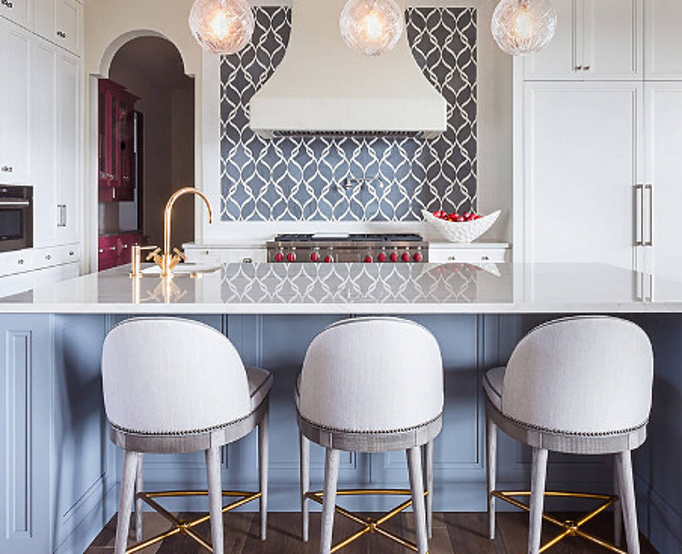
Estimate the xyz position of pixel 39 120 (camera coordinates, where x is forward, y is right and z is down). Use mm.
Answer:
(4422, -2009, -1055)

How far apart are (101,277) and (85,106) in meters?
3.23

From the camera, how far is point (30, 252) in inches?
172

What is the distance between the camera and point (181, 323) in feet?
5.57

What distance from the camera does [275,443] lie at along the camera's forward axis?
2374 millimetres

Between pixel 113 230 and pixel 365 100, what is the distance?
262 centimetres

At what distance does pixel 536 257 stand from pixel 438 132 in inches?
43.1

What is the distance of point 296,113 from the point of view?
431 centimetres

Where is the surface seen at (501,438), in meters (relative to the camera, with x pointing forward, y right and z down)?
(2.34, 0.57, 0.57)

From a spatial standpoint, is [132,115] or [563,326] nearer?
[563,326]

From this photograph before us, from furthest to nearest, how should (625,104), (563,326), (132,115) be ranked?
(132,115) → (625,104) → (563,326)

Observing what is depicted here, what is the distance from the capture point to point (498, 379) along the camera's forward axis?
2029 millimetres

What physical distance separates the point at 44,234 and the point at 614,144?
12.9 ft

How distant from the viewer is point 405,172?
5.05 m

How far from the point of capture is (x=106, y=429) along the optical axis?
92.8 inches

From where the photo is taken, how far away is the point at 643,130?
423cm

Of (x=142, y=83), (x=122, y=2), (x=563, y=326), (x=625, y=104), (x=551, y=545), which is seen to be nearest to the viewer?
(x=563, y=326)

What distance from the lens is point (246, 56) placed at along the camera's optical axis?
195 inches

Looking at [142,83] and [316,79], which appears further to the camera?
[142,83]

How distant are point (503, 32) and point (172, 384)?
1.79 metres

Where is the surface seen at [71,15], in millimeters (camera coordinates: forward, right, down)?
(4831, -1992, -1938)

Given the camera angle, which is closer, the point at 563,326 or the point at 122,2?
the point at 563,326

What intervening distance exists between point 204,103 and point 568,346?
4.03m
